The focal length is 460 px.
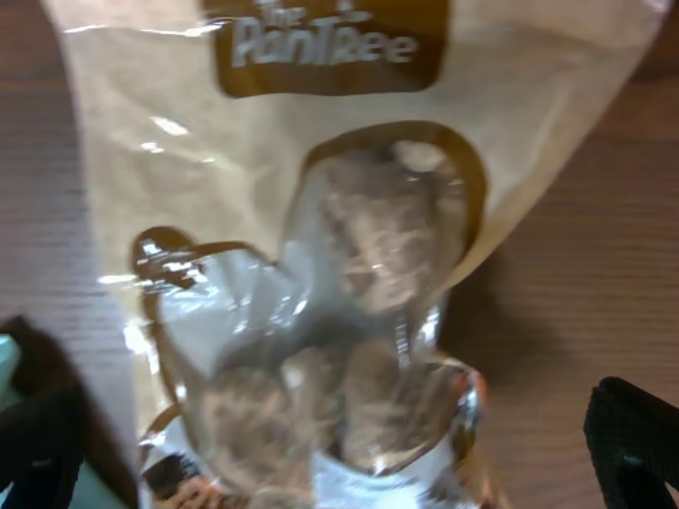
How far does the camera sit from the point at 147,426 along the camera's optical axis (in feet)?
0.60

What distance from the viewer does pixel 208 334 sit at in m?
0.17

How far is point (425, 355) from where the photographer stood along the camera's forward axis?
129 mm

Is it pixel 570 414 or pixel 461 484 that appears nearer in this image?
pixel 461 484

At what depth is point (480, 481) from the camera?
0.466 ft

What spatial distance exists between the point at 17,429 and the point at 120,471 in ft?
0.50

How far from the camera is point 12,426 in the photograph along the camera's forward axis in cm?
7.2

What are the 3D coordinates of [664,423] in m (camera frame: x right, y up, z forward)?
(0.052, -0.027, 0.072)

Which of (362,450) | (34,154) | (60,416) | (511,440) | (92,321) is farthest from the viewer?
(511,440)

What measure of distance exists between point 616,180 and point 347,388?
4.34 inches

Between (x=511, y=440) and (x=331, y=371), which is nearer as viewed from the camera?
(x=331, y=371)

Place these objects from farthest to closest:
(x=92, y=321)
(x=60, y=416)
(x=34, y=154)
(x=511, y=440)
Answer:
(x=511, y=440), (x=92, y=321), (x=34, y=154), (x=60, y=416)

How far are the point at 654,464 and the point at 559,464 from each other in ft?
0.46

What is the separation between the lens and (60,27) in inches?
5.25

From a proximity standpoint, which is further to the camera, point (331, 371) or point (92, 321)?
point (92, 321)

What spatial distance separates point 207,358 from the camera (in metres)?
0.18

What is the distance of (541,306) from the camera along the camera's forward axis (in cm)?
16.8

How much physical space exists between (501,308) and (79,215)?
0.500 ft

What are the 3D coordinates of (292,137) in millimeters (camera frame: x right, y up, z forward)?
(-14, 35, 136)

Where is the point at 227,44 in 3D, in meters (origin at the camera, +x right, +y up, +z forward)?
(-0.033, 0.062, 0.134)

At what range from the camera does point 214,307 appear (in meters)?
0.17

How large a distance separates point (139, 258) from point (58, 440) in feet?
0.27

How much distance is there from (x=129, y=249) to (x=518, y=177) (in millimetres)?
126
